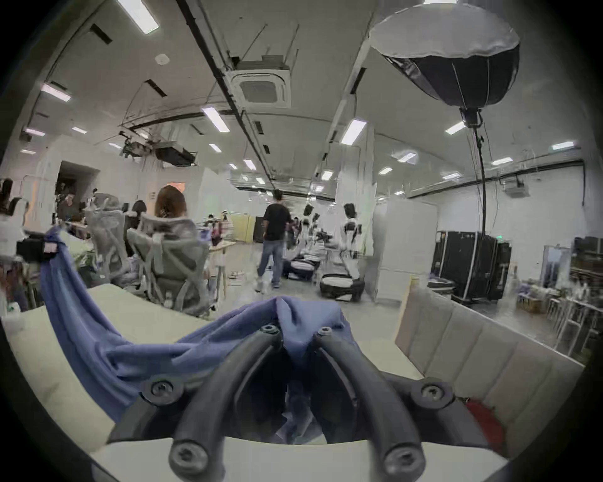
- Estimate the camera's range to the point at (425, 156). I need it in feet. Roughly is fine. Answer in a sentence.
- The distance from the camera to the point at (425, 156) is 19 ft.
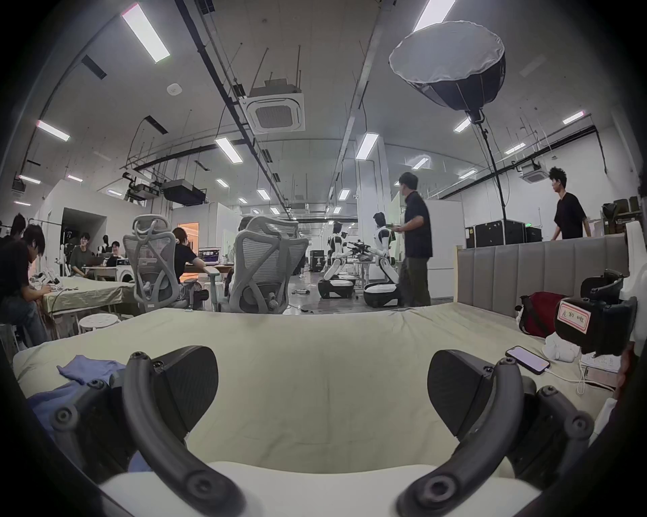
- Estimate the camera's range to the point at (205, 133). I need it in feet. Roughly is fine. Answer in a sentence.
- The distance from the camera to the point at (205, 133) is 13 ft.
